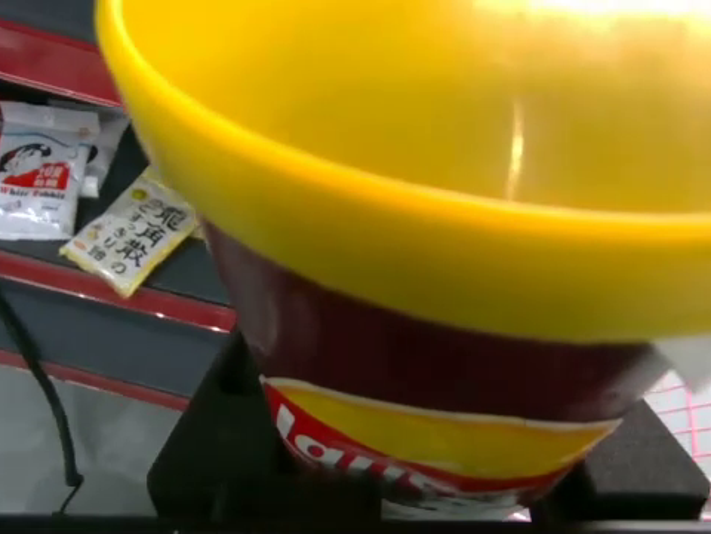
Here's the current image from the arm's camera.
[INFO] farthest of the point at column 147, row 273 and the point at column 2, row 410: the point at column 2, row 410
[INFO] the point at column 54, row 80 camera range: 35.3cm
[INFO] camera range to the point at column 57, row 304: 107.3cm
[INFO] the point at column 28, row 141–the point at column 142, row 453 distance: 66.3cm
